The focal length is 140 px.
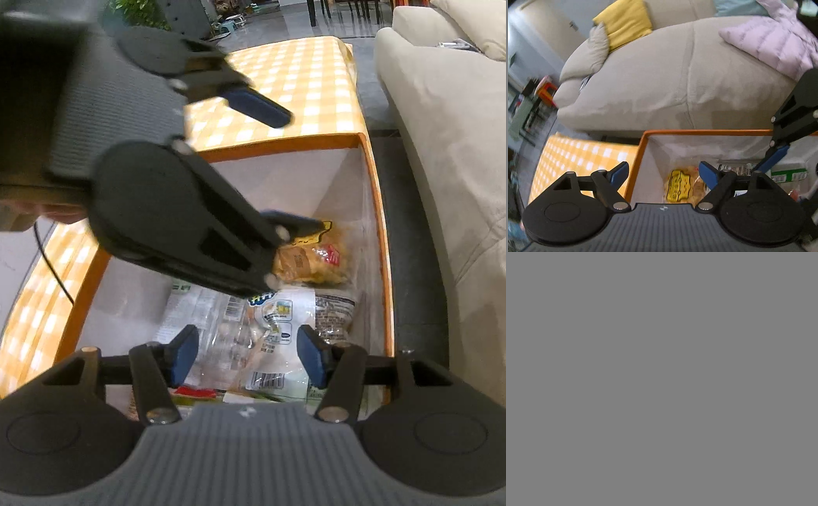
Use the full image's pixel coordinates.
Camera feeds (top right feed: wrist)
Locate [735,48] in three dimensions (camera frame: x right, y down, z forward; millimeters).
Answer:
(225, -252, 361)

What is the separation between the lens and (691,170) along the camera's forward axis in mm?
211

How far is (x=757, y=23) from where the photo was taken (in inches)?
12.16

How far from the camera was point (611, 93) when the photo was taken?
1.829 feet

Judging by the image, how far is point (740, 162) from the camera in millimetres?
192

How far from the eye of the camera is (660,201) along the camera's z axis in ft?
0.74

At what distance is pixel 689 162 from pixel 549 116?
3.16 meters

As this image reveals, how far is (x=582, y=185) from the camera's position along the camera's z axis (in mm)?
79

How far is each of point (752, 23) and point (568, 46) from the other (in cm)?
259.0

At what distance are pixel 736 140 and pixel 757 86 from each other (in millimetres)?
254

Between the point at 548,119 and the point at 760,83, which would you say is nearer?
the point at 760,83

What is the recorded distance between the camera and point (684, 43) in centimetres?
51.0

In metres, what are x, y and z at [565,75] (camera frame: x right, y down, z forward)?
(-0.690, -0.378, 0.793)

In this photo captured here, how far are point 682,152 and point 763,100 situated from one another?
280 millimetres

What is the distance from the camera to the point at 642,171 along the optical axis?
0.19 m

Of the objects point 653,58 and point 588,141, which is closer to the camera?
point 588,141

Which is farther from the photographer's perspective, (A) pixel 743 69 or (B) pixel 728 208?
(A) pixel 743 69
